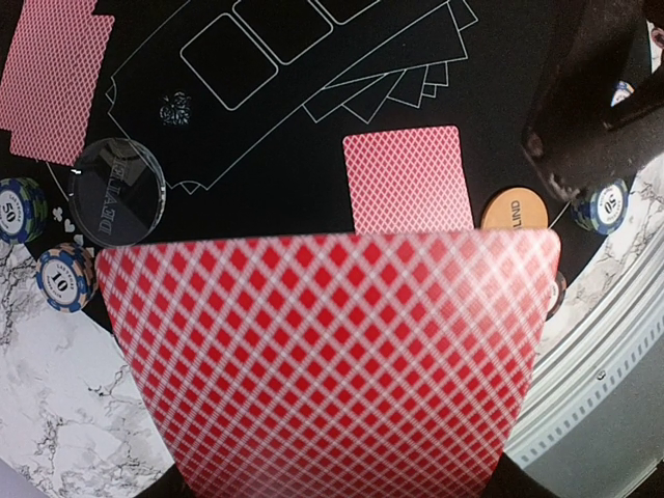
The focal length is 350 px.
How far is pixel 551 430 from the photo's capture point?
268 mm

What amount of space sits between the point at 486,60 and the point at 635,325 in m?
0.272

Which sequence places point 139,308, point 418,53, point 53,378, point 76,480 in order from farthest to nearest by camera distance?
point 76,480 > point 53,378 > point 418,53 > point 139,308

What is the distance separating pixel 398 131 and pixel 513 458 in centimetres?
31.1

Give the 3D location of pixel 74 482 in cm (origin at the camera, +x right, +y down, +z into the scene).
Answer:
(-27.5, 23.6, 23.9)

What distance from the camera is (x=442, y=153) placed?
0.176 m

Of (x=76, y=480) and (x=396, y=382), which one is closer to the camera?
(x=396, y=382)

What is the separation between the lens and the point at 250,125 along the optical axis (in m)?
0.163

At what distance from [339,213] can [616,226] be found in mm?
182

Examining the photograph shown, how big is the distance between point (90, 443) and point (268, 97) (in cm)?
30.8

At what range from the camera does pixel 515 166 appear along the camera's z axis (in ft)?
0.596

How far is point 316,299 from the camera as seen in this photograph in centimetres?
4.2

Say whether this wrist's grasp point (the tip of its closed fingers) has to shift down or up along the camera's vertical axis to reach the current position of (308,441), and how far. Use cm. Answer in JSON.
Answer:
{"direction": "up", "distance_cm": 2.4}

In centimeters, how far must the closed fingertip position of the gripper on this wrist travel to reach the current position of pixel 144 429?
21.1

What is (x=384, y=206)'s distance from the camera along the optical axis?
182 millimetres

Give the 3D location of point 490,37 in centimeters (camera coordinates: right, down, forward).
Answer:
(8.5, -12.2, 15.8)

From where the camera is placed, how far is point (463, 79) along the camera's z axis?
165 mm

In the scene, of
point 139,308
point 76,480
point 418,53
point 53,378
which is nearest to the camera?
point 139,308

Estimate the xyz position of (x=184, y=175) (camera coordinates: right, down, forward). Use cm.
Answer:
(-8.0, -4.2, 16.7)

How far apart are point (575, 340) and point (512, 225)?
13.1 centimetres

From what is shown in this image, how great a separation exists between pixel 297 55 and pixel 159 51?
0.074 m

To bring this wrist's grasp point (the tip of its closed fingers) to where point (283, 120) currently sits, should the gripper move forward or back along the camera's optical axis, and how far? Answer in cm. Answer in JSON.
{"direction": "forward", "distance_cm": 7.1}

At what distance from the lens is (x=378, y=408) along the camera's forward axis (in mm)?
48

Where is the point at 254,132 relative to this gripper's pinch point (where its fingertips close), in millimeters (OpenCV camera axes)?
(-43, -115, 71)

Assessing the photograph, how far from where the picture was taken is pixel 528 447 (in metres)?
0.271

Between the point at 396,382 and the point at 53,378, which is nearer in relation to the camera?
the point at 396,382
